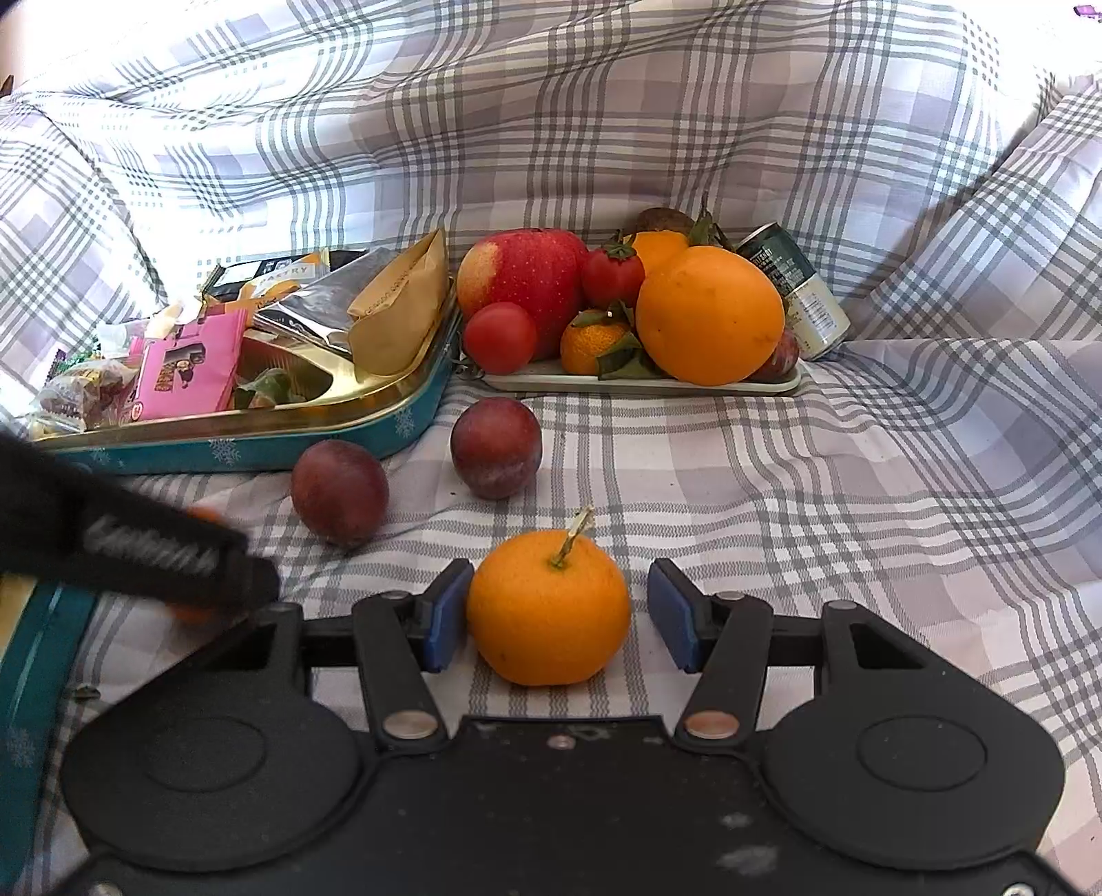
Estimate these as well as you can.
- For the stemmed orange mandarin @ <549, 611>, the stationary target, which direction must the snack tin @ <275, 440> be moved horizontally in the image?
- right
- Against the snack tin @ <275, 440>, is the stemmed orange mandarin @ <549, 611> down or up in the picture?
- down
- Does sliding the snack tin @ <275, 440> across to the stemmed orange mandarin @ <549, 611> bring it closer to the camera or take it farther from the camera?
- closer
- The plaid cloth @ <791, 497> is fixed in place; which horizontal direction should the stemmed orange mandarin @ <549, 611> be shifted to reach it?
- right
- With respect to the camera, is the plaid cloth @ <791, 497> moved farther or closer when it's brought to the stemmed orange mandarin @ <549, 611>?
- closer
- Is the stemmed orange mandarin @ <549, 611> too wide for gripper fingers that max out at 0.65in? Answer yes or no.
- yes
